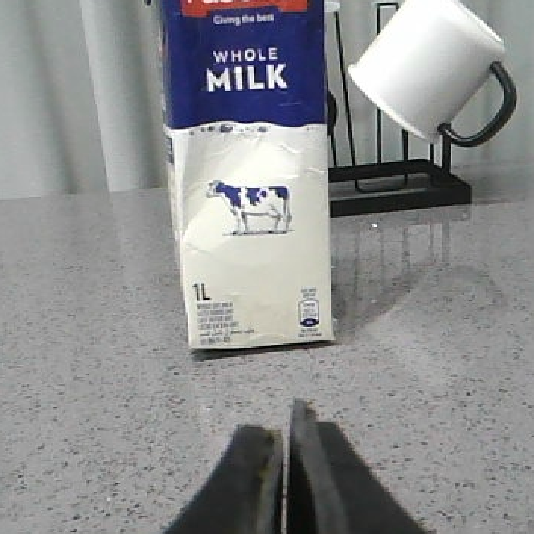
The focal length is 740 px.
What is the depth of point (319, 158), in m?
0.338
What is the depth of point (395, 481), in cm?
26.4
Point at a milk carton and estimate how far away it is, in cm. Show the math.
Position in the image: (244, 73)
Edge pixels: (168, 161), (326, 156)
Span in pixels = sqrt((326 - 168)**2 + (161 - 156)**2) = 158 px
True span ~ 7.1 cm
Depth = focal length * true span / span in pixels = 740 * 7.1 / 158 = 33.3 cm
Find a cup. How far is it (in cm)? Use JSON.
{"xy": [436, 53], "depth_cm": 53.6}
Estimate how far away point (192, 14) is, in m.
0.317
